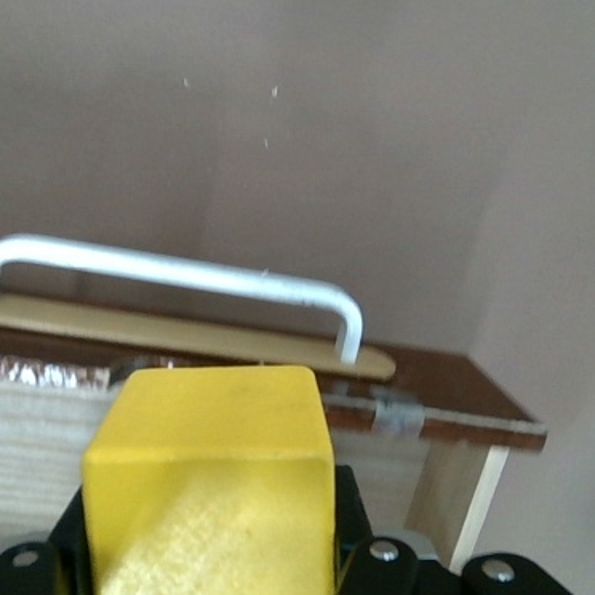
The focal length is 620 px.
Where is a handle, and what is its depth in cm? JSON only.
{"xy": [39, 250], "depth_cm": 25.0}
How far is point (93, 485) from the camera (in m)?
0.123
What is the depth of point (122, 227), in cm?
40.2
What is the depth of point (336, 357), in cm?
28.2
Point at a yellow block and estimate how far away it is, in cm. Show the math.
Pixel: (210, 495)
Edges: (85, 508), (333, 508)
Size in pixels = 333 - 85 = 248 px
Physical size ~ 5.0 cm
Depth = focal length * physical size / size in pixels = 620 * 5.0 / 248 = 12.5 cm
